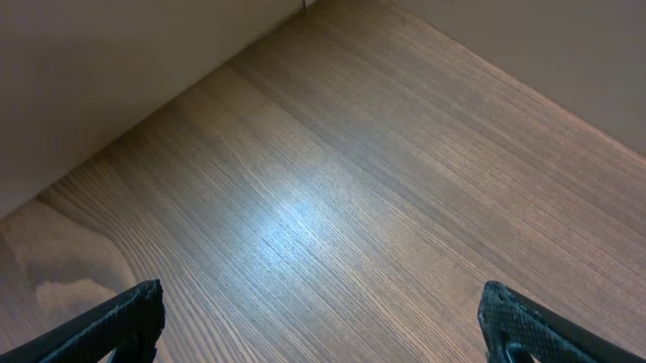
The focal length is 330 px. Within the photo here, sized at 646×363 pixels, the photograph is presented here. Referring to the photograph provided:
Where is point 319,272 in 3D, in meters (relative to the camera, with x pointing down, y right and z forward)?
(0.105, -0.006, 0.380)

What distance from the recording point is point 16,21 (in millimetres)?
315

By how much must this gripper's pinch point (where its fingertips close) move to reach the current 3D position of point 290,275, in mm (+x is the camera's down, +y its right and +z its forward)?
(75, -39, 286)

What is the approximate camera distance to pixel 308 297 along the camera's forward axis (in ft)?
1.214

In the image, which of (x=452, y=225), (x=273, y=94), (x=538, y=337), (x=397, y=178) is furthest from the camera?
(x=273, y=94)

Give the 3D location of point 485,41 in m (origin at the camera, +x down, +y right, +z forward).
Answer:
(-0.211, 0.240, 0.487)

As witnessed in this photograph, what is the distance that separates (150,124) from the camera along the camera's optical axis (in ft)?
1.589

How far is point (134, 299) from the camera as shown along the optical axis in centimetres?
8.1

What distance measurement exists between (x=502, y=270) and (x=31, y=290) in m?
0.559

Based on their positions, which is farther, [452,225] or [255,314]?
[452,225]

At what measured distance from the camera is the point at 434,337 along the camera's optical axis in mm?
347

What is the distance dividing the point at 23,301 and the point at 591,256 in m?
0.672

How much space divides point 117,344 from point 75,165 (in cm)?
49.3

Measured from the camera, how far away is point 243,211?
417mm

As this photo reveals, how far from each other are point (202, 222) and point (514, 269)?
37.7cm

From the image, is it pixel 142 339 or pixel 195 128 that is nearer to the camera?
pixel 142 339

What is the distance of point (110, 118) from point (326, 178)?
1.022ft

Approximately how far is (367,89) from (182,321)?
393 millimetres

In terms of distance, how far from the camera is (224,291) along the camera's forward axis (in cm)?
37.8

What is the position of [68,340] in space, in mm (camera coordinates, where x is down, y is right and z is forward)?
(30, -49, 62)

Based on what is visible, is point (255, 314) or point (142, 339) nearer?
point (142, 339)

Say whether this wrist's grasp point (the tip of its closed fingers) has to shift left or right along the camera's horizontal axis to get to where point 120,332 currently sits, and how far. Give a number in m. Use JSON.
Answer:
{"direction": "left", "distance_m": 0.047}

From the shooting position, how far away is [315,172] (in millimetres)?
435

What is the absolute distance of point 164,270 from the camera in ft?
1.289

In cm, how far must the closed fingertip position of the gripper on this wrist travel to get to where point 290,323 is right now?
29.4

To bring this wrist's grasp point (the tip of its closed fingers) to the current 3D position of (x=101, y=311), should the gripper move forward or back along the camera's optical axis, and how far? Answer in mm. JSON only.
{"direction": "back", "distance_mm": 23}

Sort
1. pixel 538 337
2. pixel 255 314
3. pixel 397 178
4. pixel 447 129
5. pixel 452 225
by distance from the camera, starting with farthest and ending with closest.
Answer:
pixel 447 129 > pixel 397 178 > pixel 452 225 > pixel 255 314 > pixel 538 337
